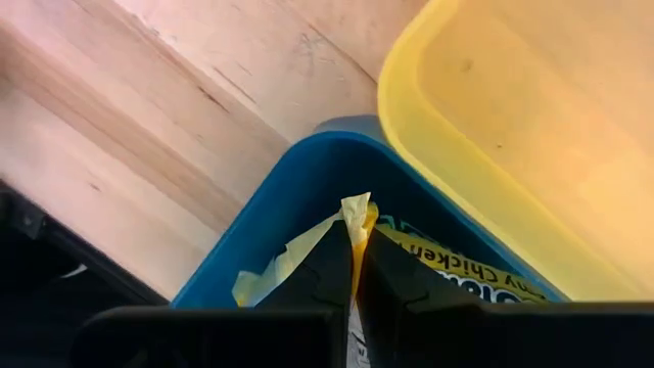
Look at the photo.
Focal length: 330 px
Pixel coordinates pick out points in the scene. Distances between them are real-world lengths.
### Distance from the point at x=585, y=137 to the point at x=120, y=244?
Approximately 25 cm

### Of the point at x=412, y=260 and the point at x=575, y=43, which has the smaller depth?
The point at x=412, y=260

### How distant is the point at x=575, y=43 from the point at x=412, y=260?
Approximately 10 cm

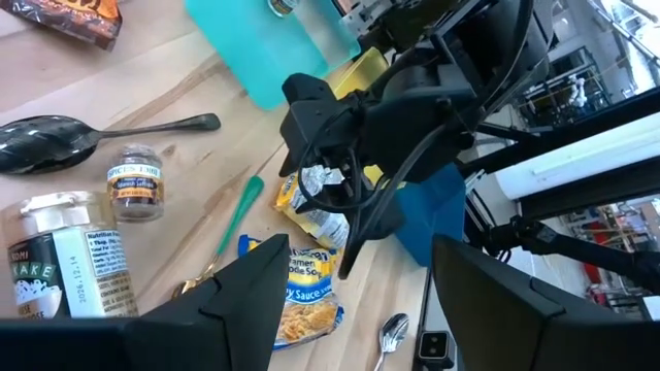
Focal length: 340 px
### Distance from the point at x=525, y=325 to the point at x=497, y=40?
Approximately 24 cm

### Of the point at x=497, y=40 and the point at x=609, y=34, which has the smaller depth?
The point at x=497, y=40

### How distant is the point at x=497, y=200 from the point at x=8, y=116?
Approximately 439 cm

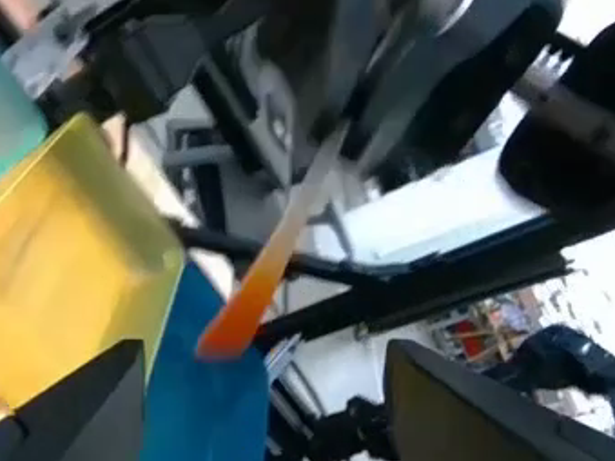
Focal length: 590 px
### Distance from the point at x=22, y=225 to the point at x=0, y=320?
Approximately 16 cm

### Of the point at x=60, y=289 and the point at x=22, y=17, which has the smaller depth?
The point at x=60, y=289

### How distant is the point at x=129, y=187 from the point at x=60, y=289?
Approximately 14 cm

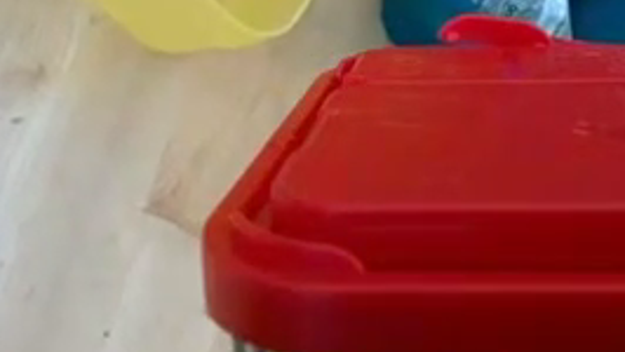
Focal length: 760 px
### Distance from the point at x=41, y=348 to the point at x=106, y=231?
Approximately 5 cm

### How distant is the point at x=266, y=10 from the point at x=130, y=22?
Approximately 5 cm

